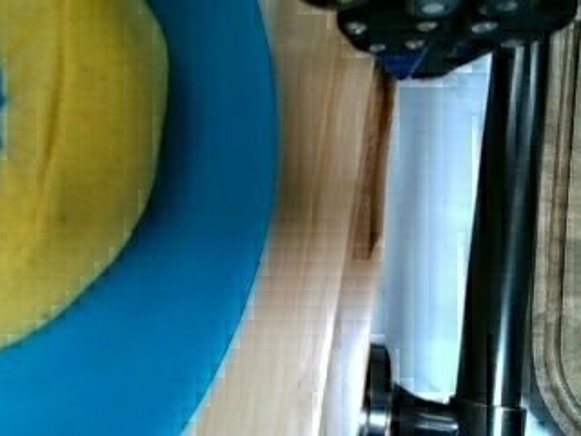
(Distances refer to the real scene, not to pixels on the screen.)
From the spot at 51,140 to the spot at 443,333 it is 19.7 cm.
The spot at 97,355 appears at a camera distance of 14.2 cm.
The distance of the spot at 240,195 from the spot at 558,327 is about 18.5 cm.
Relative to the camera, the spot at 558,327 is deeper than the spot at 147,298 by 11.1 cm.
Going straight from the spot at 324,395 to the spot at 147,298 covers 5.3 cm.
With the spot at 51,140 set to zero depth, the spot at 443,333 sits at 14.0 cm.
